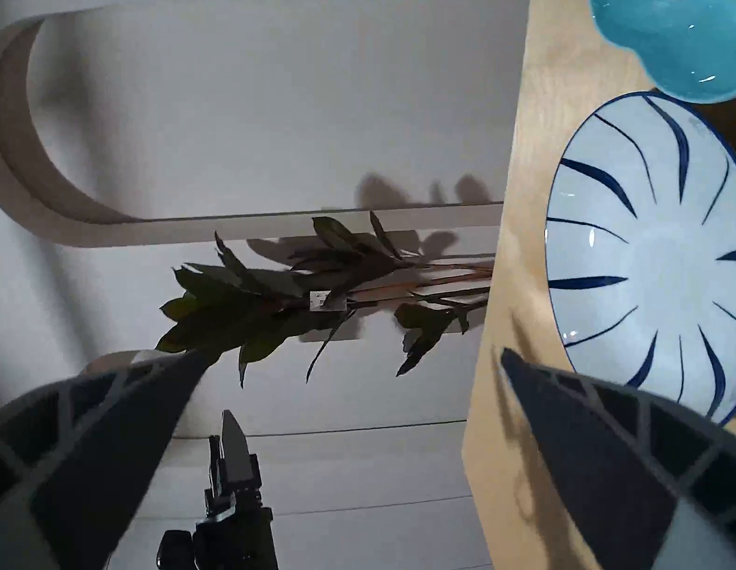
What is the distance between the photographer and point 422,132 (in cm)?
164.8

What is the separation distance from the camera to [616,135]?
27.2cm

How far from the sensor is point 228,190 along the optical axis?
5.574ft

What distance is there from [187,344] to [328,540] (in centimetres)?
152.8

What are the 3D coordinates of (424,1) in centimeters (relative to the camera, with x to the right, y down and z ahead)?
(19.2, -93.5, 138.7)

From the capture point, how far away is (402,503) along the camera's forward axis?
2.55m

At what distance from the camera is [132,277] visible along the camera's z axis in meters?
1.64

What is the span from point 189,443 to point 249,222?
1.38 m

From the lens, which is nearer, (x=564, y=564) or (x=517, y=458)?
(x=564, y=564)

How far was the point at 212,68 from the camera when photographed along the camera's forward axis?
1441mm

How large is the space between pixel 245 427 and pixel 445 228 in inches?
60.38

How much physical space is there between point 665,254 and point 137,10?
1.65 meters

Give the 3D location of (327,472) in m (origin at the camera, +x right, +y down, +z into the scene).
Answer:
(-0.206, 0.976, 2.382)

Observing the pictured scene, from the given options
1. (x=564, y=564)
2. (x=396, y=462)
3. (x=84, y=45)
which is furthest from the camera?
(x=396, y=462)

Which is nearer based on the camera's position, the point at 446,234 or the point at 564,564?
the point at 564,564

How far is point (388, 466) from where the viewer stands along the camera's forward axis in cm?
241.2

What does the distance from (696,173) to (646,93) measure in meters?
0.05

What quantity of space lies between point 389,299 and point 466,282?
12.15 inches

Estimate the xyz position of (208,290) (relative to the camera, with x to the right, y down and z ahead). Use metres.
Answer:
(-0.510, 0.027, 1.442)

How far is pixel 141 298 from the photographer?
169.7cm

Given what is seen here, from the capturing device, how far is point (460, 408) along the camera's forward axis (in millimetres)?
2481

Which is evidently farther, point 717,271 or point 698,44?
point 717,271

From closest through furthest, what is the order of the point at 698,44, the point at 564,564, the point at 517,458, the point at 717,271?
the point at 698,44 → the point at 717,271 → the point at 564,564 → the point at 517,458
